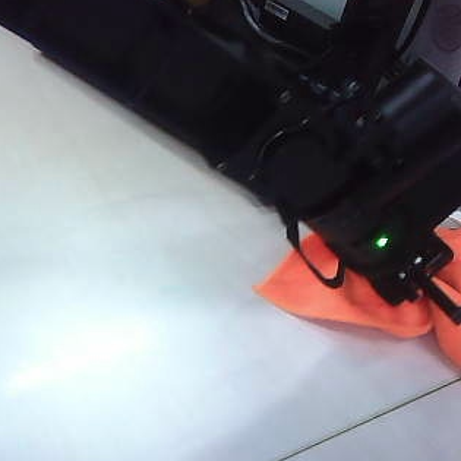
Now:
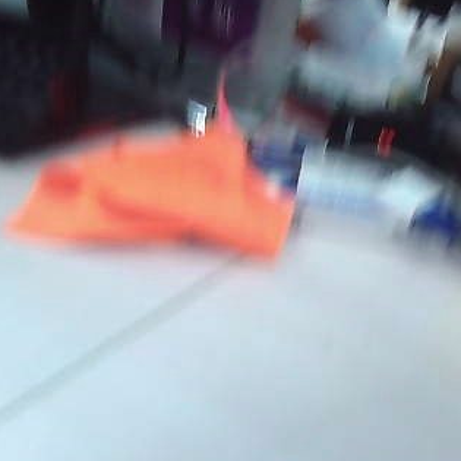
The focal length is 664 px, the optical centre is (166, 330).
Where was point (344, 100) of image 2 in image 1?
out of view
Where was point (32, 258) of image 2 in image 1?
[265, 328]
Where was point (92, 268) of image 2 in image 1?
[315, 352]
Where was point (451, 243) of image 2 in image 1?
out of view
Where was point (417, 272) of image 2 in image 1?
out of view
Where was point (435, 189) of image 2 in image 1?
out of view
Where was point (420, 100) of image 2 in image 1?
out of view
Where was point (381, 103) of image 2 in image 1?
out of view
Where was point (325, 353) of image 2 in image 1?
out of view
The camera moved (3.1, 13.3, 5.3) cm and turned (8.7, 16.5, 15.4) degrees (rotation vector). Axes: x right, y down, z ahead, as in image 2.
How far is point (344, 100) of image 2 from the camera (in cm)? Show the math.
Same point in image 1: out of view, so can't triangulate
Estimated depth ≈ 64.4 cm
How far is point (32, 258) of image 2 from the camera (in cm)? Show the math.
Same point in image 1: (265, 328)
Lens distortion: small
Corrected for the turn = (265, 328) rotated by (-8.7, -16.5, -15.4) degrees = (84, 428)
Parallax in y = 428 − 258 = 170 px
Pixels from centre = 428 − 330 = 98 px
Depth = (focal length × move down − pixels from centre × move ahead) ÷ parallax = (664 × 13.3 − 98 × 5.3) ÷ 170 = (8831.2 − 519.4) ÷ 170 = 8311.8 ÷ 170 = 48.9 cm
